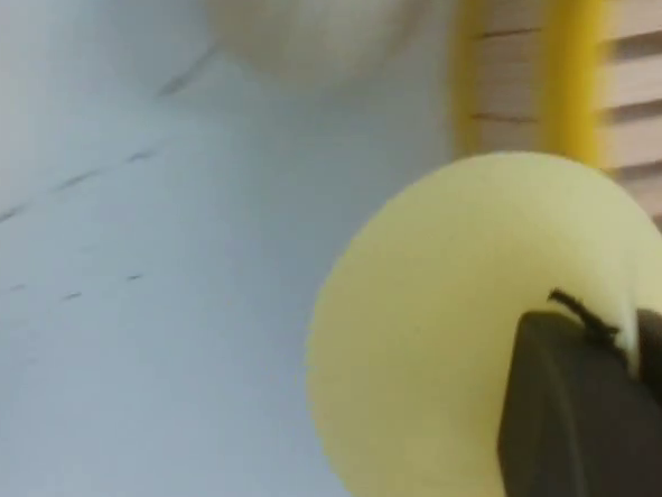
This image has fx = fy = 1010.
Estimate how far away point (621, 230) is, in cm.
11.1
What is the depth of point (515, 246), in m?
0.11
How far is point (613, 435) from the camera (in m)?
0.09
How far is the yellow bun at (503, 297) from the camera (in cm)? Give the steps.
Actual size ≈ 4.5 cm
Opposite edges: (344, 483), (606, 178)
Size in the image = √((606 - 344)² + (483 - 178)²) = 402 px
Distance from the camera = focal length × actual size / size in the image = 1010 × 4.5 / 402 = 11.3 cm
